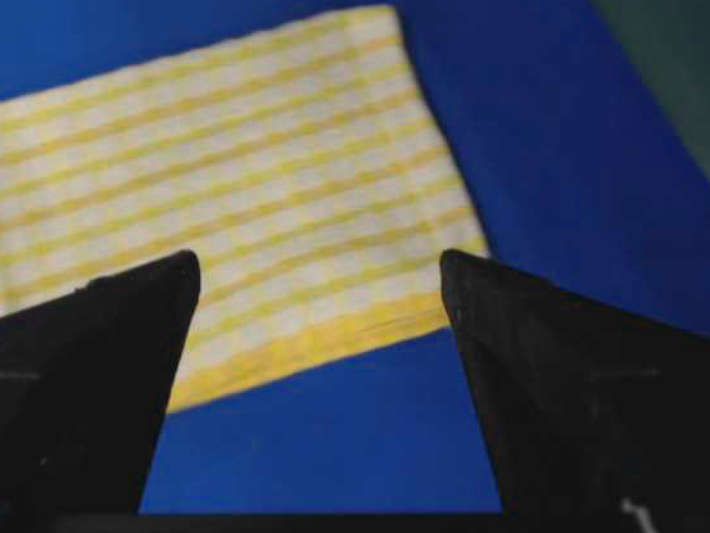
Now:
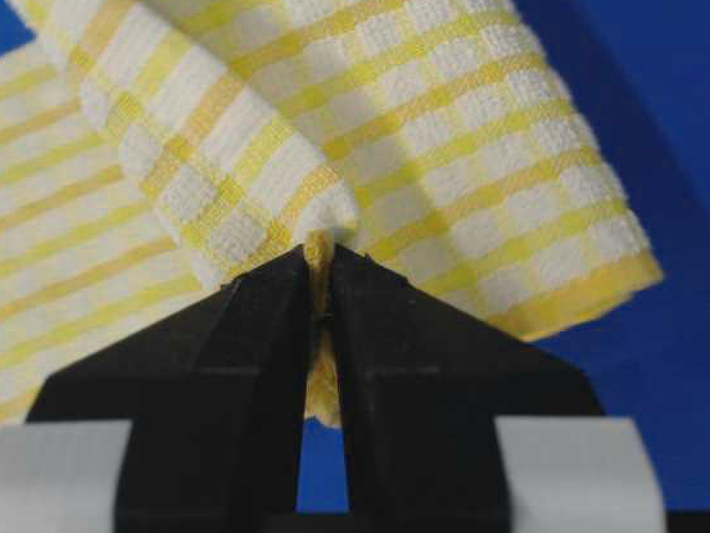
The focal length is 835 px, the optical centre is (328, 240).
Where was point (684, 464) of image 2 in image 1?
out of view
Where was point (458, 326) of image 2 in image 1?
on the gripper
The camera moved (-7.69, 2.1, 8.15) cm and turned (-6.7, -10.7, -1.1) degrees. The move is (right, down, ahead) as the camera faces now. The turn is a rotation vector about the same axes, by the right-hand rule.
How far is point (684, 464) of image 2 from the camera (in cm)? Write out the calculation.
Match in image 1: out of view, so can't triangulate
Depth by eye ~ 20.0 cm
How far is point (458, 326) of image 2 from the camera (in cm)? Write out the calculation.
Match in image 1: it moves with the camera, so can't triangulate
Depth by eye ~ 9.5 cm
